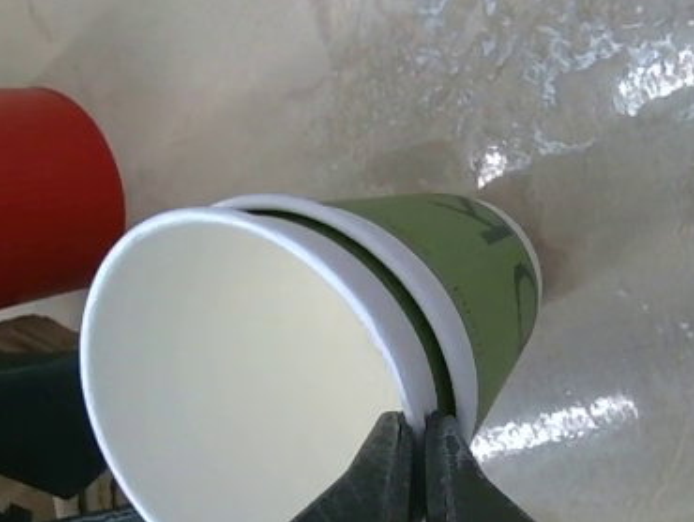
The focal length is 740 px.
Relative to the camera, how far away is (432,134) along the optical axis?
0.28 meters

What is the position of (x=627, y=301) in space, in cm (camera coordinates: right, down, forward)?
(10.0, 1.4, 25.5)

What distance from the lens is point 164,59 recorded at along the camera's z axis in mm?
353

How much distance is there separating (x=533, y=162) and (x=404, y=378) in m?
0.15

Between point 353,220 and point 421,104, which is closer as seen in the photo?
point 353,220

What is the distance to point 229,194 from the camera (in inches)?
13.71

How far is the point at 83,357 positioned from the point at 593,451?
0.19 m

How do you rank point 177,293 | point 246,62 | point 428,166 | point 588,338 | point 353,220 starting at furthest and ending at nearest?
point 246,62, point 428,166, point 588,338, point 177,293, point 353,220

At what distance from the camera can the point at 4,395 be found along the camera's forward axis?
0.24 meters

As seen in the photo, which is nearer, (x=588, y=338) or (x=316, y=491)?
(x=316, y=491)

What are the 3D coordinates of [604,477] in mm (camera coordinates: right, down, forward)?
(100, 84, 272)

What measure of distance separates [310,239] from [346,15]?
0.18 metres

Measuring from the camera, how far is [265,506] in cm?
18.9

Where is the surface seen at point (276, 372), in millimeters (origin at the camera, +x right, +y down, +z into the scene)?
(-19, 31, 208)

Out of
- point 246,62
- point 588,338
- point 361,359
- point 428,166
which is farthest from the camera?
point 246,62

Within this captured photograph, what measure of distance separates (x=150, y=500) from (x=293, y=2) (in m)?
0.21

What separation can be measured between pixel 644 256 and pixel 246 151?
0.18 m

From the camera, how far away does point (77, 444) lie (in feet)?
0.81

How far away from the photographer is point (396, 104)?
0.956ft

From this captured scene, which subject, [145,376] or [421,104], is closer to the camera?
[145,376]

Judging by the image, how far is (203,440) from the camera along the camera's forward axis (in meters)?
0.19

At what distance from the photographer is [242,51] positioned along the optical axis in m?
0.33
